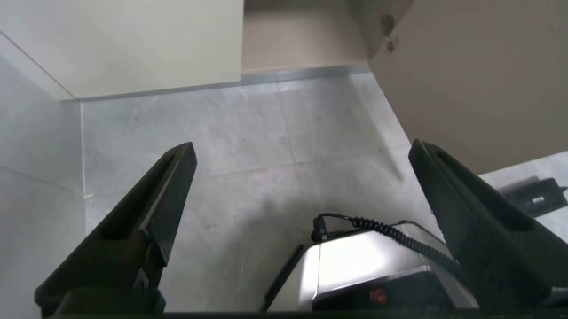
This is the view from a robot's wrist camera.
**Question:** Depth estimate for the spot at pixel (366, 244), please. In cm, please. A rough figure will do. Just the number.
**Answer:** 53

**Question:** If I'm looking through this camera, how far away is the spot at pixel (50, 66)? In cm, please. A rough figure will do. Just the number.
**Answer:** 54

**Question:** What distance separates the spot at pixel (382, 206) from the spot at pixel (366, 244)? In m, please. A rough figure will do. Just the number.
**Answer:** 0.33

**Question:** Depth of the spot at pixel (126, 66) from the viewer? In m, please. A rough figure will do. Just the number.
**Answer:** 0.59

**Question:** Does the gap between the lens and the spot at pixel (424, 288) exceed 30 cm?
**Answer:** yes

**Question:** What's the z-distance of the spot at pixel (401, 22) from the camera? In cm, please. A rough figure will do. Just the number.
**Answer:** 67

